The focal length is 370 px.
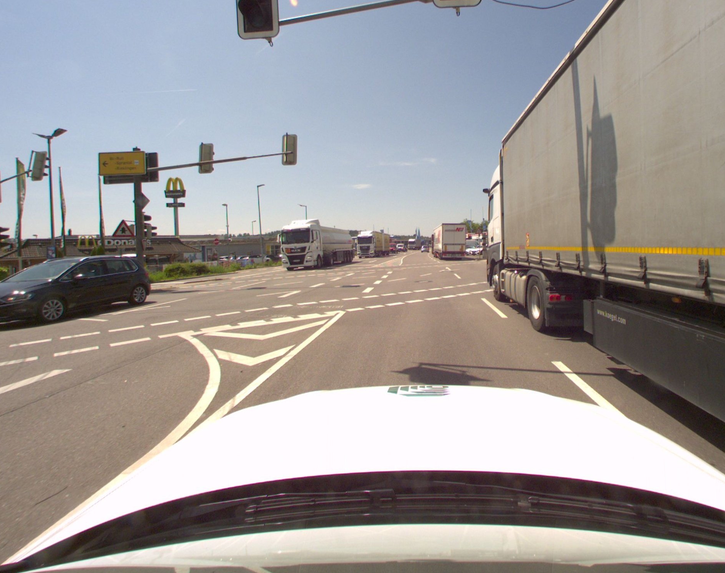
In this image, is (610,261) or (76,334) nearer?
(610,261)

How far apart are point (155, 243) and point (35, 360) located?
1742 inches

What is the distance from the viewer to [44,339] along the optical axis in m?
7.94

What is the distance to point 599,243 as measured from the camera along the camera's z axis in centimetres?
376

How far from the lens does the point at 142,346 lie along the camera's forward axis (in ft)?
21.9

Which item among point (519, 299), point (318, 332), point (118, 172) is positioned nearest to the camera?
point (318, 332)

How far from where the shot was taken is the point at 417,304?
981cm

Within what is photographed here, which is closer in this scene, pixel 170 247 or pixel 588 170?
pixel 588 170

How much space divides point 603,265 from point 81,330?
9809mm

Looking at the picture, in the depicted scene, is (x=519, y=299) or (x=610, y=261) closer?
(x=610, y=261)

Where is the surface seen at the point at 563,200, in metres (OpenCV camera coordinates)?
(2.86, -1.20, 4.90)

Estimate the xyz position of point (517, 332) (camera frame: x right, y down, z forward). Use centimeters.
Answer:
(271, 80, 633)

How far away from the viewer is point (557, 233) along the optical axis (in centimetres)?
501

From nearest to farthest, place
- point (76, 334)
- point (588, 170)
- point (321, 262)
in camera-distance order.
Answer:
point (588, 170) < point (76, 334) < point (321, 262)

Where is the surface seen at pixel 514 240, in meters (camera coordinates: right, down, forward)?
(3.23, -0.95, 7.48)

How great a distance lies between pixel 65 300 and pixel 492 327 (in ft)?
34.5

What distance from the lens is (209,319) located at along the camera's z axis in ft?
29.0

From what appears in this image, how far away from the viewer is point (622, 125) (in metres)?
3.20

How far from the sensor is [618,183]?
340cm

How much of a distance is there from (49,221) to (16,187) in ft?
33.3

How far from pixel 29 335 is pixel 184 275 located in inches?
818

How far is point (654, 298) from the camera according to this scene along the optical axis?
3.81 meters

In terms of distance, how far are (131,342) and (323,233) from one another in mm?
24351
